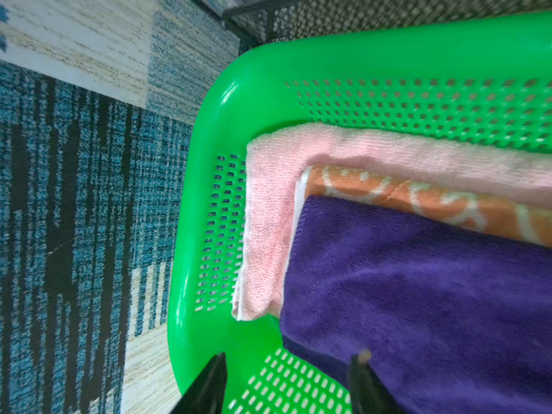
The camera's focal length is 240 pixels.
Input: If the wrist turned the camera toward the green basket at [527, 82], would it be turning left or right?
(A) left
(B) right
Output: (B) right
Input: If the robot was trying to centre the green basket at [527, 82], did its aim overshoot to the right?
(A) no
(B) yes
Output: (A) no
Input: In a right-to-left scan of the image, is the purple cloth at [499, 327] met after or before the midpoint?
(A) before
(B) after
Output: (A) before
